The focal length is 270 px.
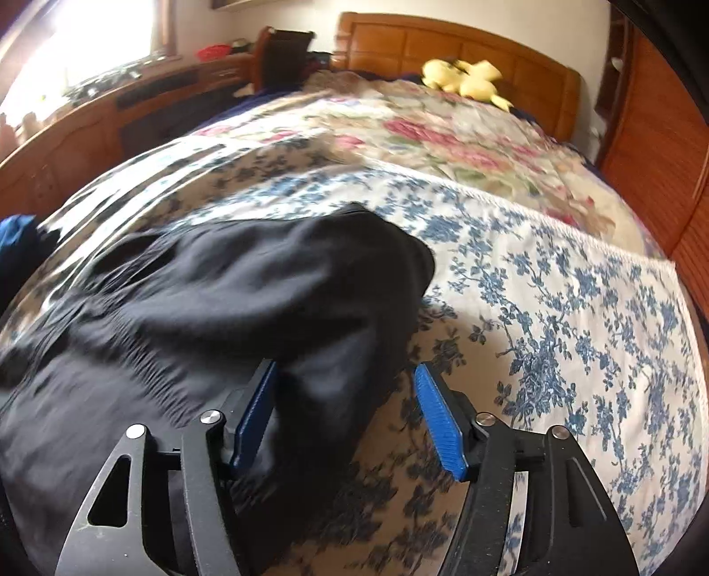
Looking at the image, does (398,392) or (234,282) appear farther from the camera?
(398,392)

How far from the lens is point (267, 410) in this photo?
9.0 centimetres

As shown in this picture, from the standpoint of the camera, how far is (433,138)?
0.596 metres

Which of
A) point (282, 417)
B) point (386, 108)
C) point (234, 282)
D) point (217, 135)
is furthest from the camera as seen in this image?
point (386, 108)

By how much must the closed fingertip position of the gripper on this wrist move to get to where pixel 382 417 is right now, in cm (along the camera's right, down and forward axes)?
(2.3, 4.6, 4.0)

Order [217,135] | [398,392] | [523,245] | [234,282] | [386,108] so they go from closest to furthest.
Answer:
[234,282]
[398,392]
[523,245]
[217,135]
[386,108]

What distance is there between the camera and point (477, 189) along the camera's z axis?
0.390 metres

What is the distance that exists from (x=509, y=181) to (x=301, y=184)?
0.412 m

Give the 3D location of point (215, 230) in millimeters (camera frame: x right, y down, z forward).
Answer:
(-81, -39, 152)

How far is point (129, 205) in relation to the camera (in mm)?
323

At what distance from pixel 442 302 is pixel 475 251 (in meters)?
0.101

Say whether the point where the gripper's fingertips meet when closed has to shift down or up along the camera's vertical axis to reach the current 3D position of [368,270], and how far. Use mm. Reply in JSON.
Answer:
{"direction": "up", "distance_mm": 48}

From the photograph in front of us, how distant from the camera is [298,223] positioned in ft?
0.467

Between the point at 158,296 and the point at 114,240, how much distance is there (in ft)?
0.781

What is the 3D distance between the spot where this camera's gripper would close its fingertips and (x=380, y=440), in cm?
6.9

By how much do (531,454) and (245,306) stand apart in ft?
0.407

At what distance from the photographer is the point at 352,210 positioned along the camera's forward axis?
147 mm

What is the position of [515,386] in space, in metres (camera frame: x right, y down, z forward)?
(0.136, 0.075, 0.180)

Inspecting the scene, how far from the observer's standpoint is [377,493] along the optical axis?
13.4 cm

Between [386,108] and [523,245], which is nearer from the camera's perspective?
[523,245]

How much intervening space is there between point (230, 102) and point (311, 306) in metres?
1.572

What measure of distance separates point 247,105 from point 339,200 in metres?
0.760

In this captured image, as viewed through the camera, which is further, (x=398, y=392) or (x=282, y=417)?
(x=398, y=392)

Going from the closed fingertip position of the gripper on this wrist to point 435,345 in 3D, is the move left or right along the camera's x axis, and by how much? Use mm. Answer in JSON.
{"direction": "right", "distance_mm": 70}

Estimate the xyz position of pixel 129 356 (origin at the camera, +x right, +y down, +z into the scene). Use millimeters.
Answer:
(-112, 32, 106)

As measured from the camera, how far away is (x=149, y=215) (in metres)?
0.282

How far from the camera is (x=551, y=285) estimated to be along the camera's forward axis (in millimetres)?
257
